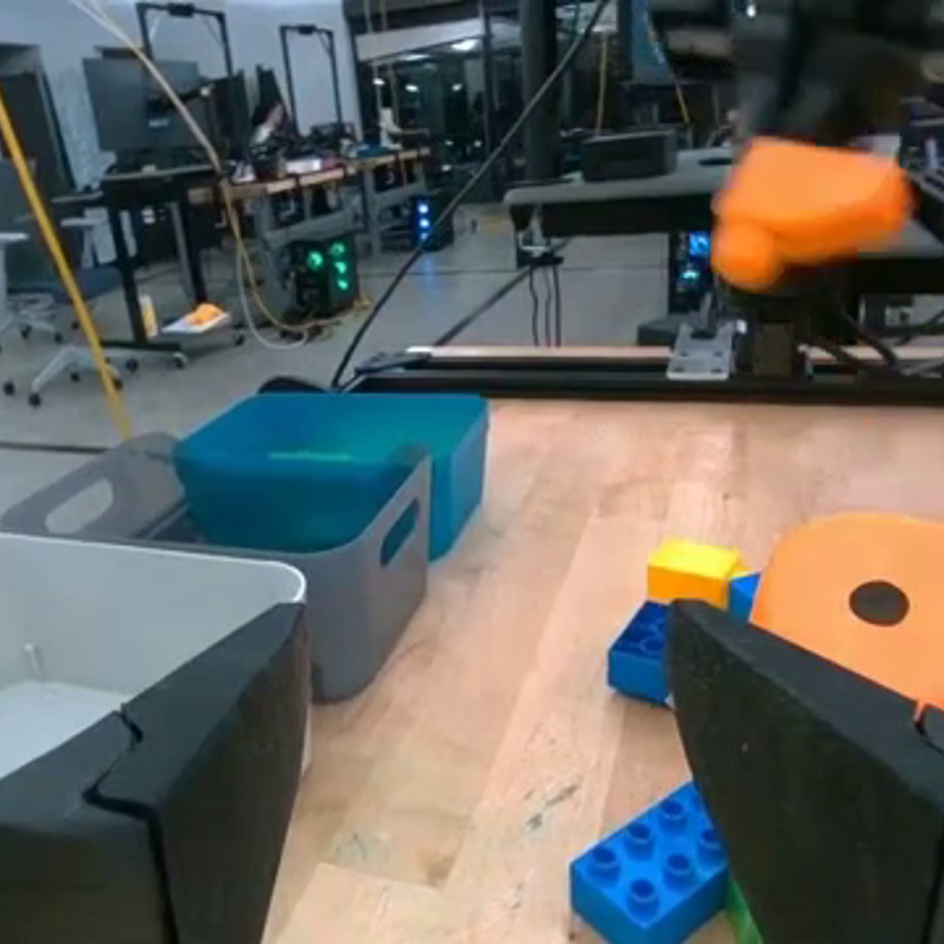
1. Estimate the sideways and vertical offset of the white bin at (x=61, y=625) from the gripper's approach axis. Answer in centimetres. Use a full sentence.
In the tool frame, pointing the fingers straight at the white bin at (x=61, y=625) calls for a shift of 17 cm left and 15 cm down.
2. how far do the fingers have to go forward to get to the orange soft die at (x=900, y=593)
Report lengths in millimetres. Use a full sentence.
Projected onto the approach axis, the distance from the fingertips to the orange soft die at (x=900, y=593) comes to 144 mm.
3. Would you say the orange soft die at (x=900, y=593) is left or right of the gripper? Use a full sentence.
From the hand's current position, the orange soft die at (x=900, y=593) is to the right.
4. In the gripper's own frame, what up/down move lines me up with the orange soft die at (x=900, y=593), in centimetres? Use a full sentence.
The gripper's vertical error to the orange soft die at (x=900, y=593), expressed in its own frame, is 7 cm down.
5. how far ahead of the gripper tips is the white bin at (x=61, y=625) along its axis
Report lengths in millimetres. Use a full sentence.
Depth-wise, along the approach, the white bin at (x=61, y=625) lies in front of the fingers by 260 mm.
